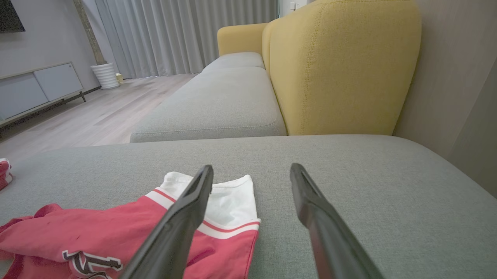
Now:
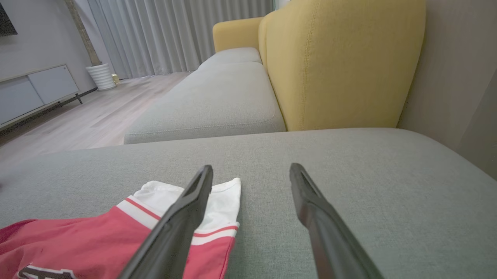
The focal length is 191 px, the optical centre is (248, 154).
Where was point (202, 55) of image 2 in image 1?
[206, 57]
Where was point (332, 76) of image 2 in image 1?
[332, 85]
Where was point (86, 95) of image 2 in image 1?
[89, 94]
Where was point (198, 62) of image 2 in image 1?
[202, 64]
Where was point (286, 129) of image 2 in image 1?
[287, 133]
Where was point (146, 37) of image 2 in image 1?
[152, 38]
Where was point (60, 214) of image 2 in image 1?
[74, 205]
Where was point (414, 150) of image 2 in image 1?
[406, 156]
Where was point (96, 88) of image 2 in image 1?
[100, 87]
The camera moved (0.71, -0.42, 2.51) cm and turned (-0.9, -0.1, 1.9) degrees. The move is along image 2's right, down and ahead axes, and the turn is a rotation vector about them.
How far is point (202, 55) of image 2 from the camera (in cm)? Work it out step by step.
Match in image 1: (206, 57)
Lens distortion: small
Corrected for the turn = (206, 57) rotated by (0.9, 0.1, -1.9) degrees = (203, 55)
Parallax in x = 203 − 202 = 1 px, too small to triangulate
Depth by eye ≈ 344.4 cm
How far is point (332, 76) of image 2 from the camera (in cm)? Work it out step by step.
Match in image 1: (332, 85)
Lens distortion: small
Corrected for the turn = (332, 85) rotated by (0.9, 0.1, -1.9) degrees = (330, 79)
Parallax in y = 79 − 76 = 3 px, too small to triangulate
Depth by eye ≈ 46.8 cm
